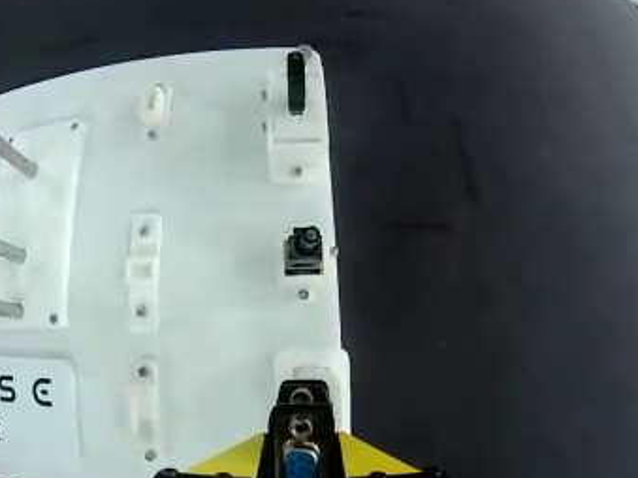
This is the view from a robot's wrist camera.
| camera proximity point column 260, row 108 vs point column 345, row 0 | point column 260, row 108 |
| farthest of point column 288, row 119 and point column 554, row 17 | point column 554, row 17 |
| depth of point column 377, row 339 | 19.3 cm |
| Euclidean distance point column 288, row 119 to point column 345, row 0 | 13.7 cm |
